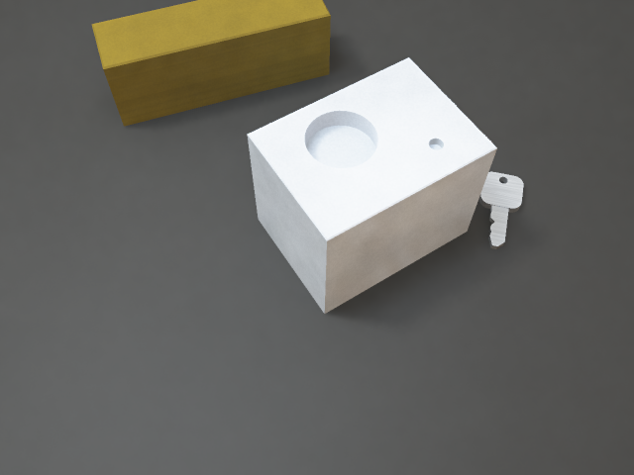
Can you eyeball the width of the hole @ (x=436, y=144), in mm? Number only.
6
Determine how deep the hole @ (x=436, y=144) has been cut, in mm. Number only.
4
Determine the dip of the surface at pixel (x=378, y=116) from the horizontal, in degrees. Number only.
0
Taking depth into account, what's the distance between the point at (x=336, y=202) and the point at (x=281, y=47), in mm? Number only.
120
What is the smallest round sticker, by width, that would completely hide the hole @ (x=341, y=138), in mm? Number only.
28
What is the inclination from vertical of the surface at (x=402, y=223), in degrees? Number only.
0
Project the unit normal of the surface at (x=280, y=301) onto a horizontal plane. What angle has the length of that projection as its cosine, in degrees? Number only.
90
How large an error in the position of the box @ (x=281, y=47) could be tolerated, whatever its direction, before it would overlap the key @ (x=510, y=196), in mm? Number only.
99
